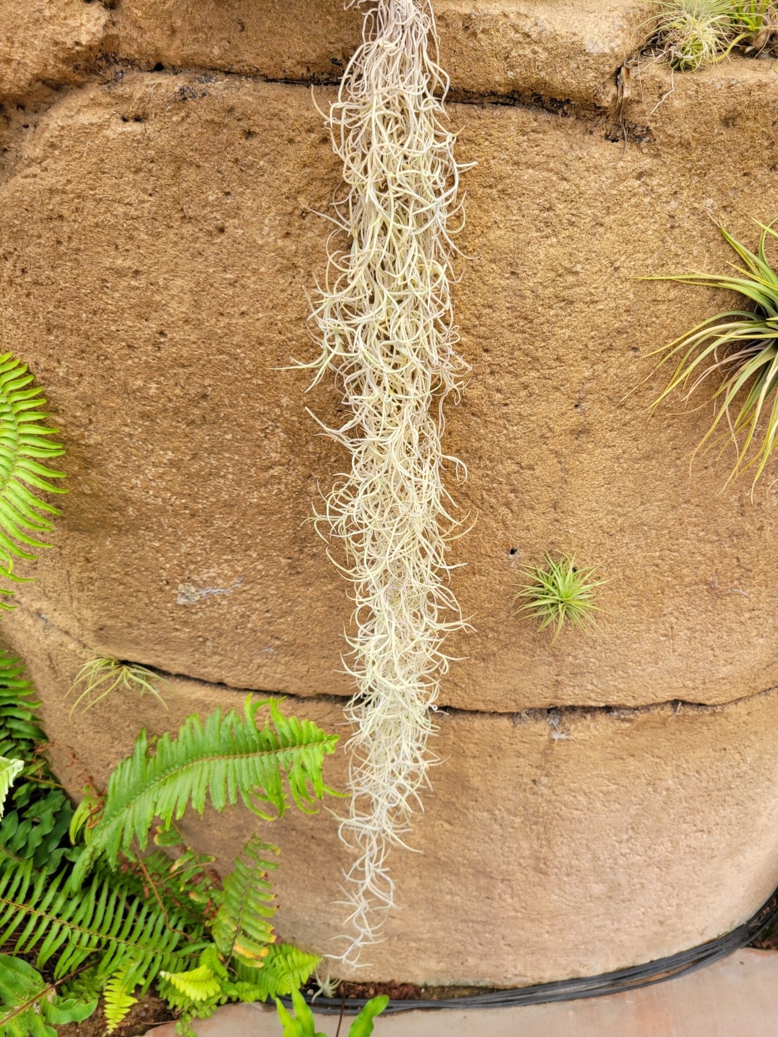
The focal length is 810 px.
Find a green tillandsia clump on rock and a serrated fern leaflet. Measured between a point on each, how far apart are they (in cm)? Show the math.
Green tillandsia clump on rock: at (114, 681), depth ≈ 88.4 cm
Serrated fern leaflet: at (208, 775), depth ≈ 75.3 cm
Offset in the image plane ≈ 14.6 cm
Depth offset = 88.4 − 75.3 = 13.1 cm
Total distance = √(offset in the image plane² + depth offset²) = √(14.6² + 13.1²) = 19.6 cm
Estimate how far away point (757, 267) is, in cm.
67.9
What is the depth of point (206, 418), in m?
0.727
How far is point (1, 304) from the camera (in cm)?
69.5
